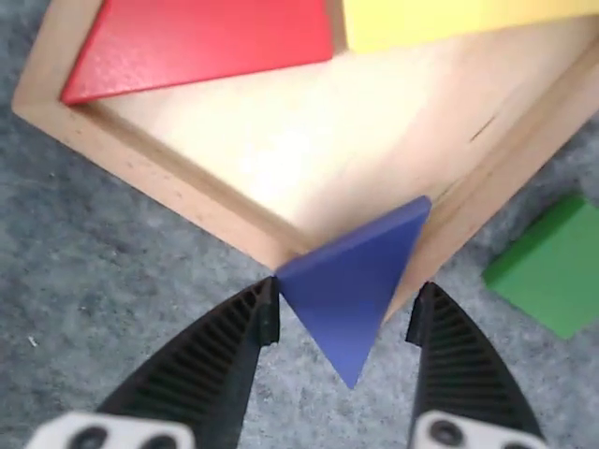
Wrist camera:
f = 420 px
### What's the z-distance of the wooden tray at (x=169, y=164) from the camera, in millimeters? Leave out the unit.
119

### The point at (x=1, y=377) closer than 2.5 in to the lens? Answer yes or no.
no

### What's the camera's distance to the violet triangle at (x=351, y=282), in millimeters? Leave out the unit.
118

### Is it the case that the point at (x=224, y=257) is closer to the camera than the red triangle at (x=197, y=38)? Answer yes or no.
no

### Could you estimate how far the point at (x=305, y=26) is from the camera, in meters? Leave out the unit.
0.10

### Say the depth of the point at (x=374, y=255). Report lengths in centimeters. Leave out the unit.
11

